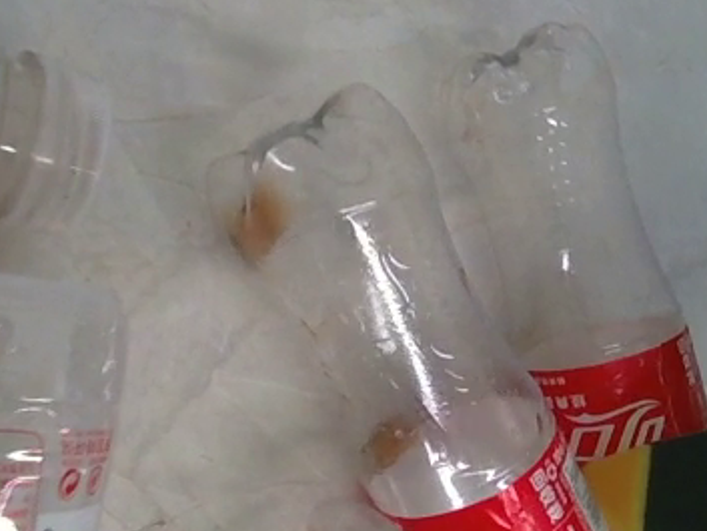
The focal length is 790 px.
How far off is point 649,105 from whoever took this picture?
0.438m
I want the one farther from the camera, point 681,463 or point 465,203.
point 465,203
Point 681,463 is how far from point 187,445?
0.152m
How much distance lies between point 77,1 and point 701,451, point to point?
0.230m
Estimate, in the real 3D scene, the distance from point 465,203 to point 649,105.
0.166m
What's the camera's distance to point 77,1?
0.225m
Would point 611,57 be more than 0.2m from the camera in this shot? Yes or no?
yes
Please report the distance between the lens and point 187,445.
0.224m
